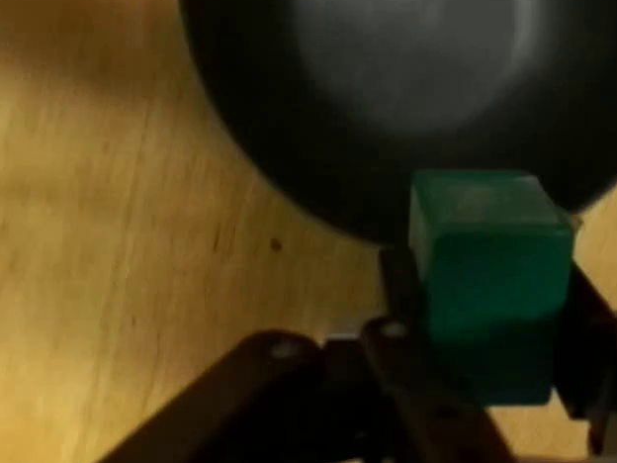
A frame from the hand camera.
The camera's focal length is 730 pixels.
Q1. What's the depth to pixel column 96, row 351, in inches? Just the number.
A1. 11.7

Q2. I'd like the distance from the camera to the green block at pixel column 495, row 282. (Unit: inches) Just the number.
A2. 5.3

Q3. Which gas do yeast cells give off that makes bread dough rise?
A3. Carbon dioxide

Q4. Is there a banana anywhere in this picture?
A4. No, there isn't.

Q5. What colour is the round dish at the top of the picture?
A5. Black or dark grey

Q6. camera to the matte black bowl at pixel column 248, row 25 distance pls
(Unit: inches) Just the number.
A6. 10.8

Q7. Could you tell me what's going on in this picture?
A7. A dark gripper is holding a green block near the edge of a round black bowl. The bowl rests on a light wooden surface with a few small dark marks. The picture is rather blurry.

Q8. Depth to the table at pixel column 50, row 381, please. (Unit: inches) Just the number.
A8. 11.7

